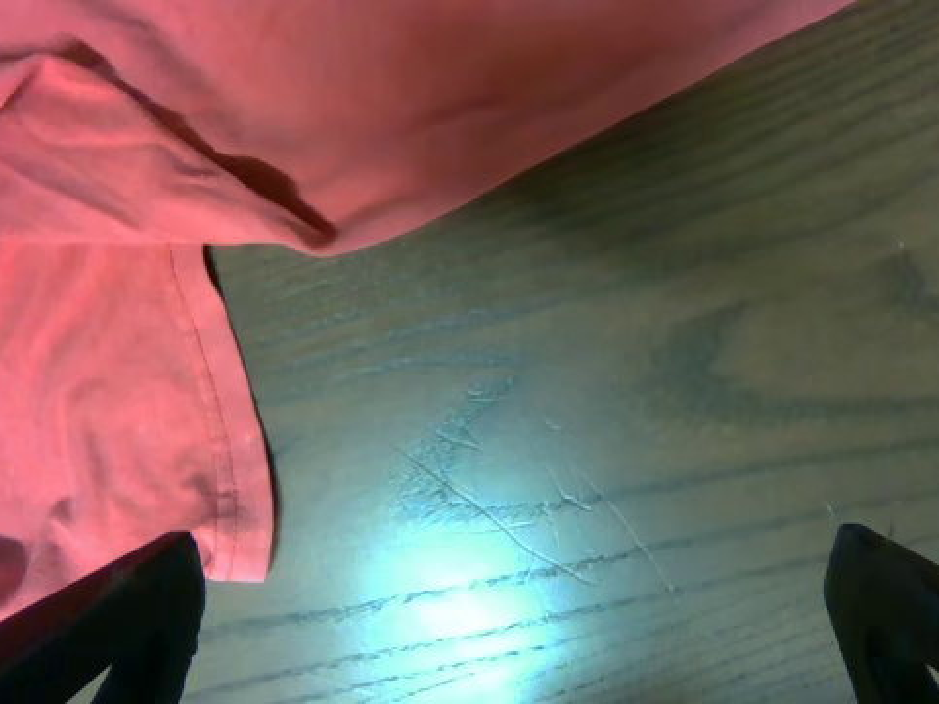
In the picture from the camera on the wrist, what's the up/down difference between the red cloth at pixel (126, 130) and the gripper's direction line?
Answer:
Up 5.1 centimetres.
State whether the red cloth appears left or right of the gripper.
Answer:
Left.
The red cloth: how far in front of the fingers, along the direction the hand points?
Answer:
About 14.9 centimetres.
